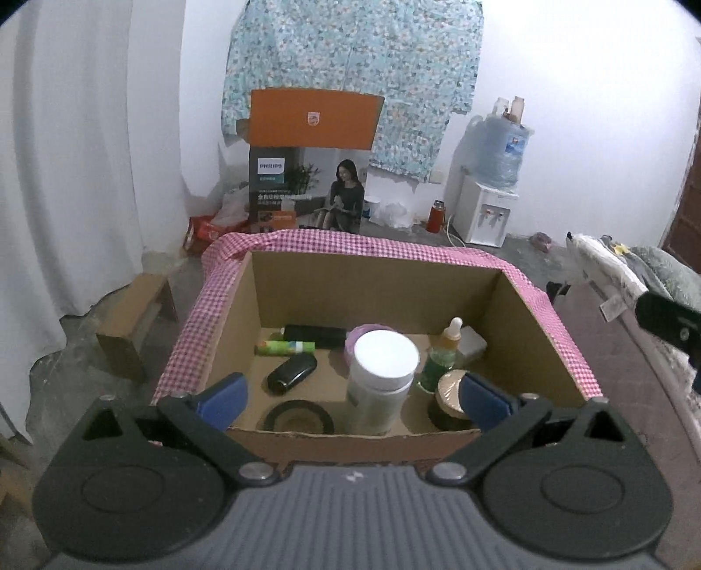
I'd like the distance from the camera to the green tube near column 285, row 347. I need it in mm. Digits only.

378

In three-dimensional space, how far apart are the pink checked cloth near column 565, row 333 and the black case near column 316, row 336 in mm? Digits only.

418

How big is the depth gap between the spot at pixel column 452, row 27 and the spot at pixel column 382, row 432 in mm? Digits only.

1000

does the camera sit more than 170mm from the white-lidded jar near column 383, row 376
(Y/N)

Y

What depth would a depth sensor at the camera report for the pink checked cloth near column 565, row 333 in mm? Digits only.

478

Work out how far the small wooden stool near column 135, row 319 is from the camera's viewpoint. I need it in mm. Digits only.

775

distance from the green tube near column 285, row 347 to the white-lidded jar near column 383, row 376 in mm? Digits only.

171

